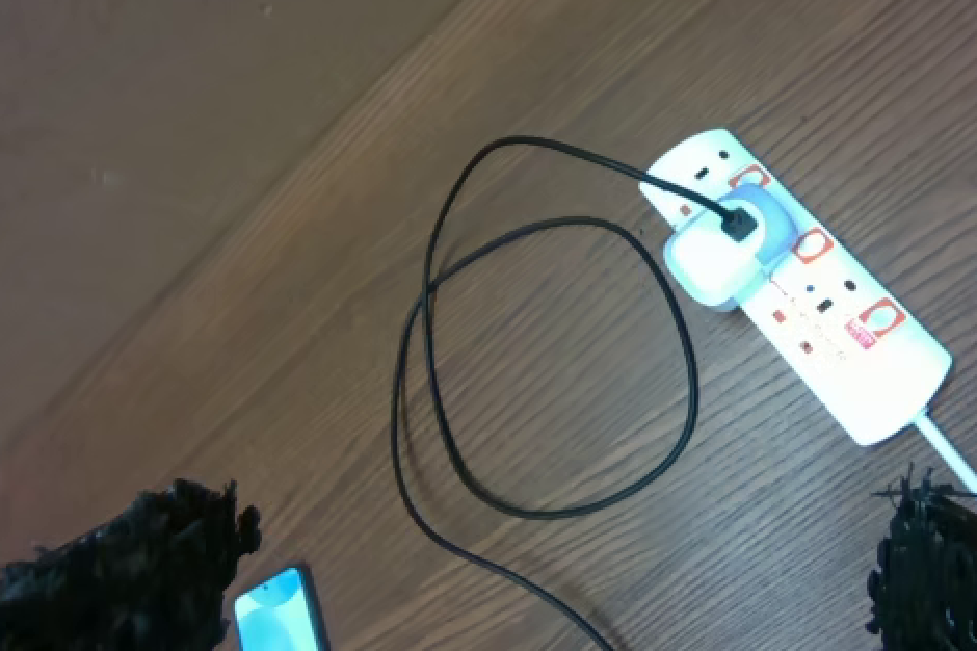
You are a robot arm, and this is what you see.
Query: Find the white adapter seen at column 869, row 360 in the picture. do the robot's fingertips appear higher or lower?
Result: lower
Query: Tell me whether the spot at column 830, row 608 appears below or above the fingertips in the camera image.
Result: below
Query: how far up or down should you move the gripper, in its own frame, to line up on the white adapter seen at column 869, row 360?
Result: down 0.117 m
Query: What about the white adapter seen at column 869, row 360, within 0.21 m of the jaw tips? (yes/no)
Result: no
